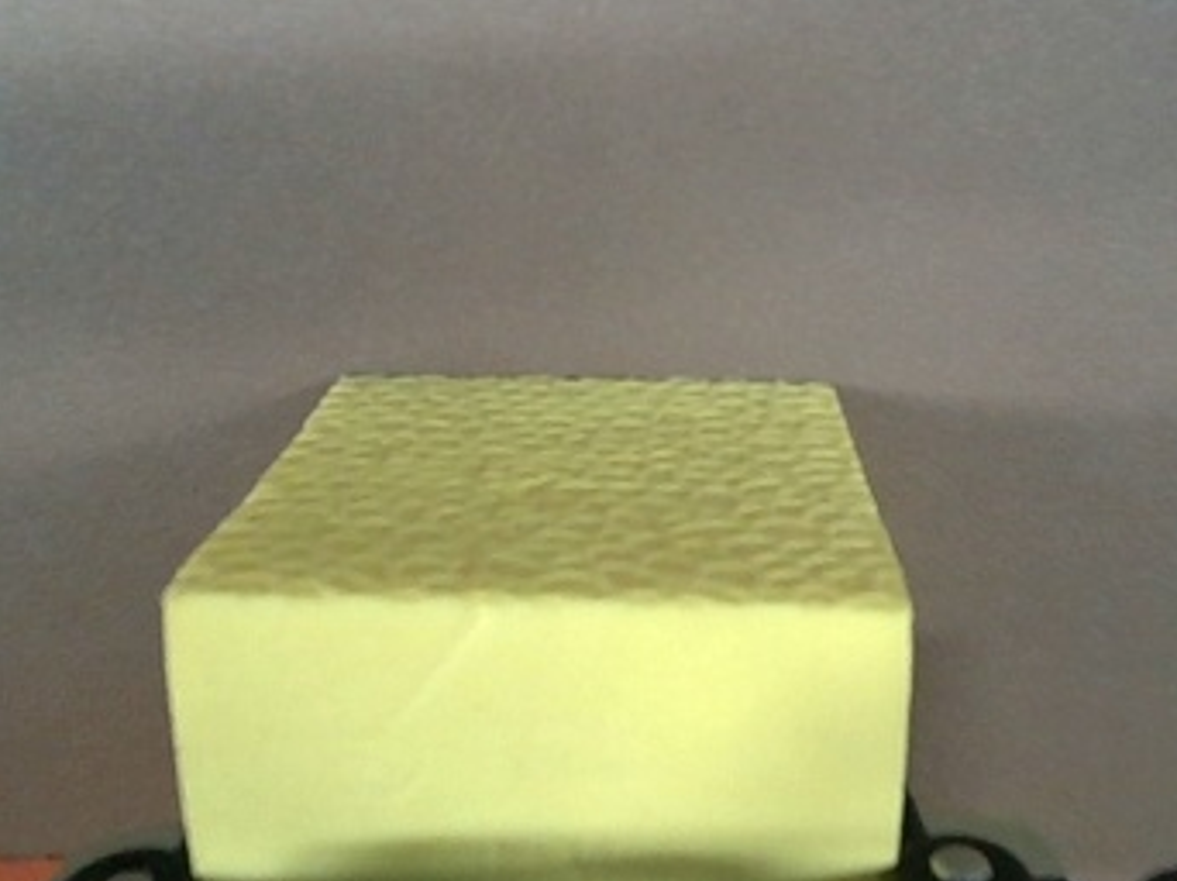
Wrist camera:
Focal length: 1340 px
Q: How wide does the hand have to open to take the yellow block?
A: The yellow block measures 0.057 m across.
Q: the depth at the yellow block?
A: The yellow block lies at roughly 0.102 m from the camera.
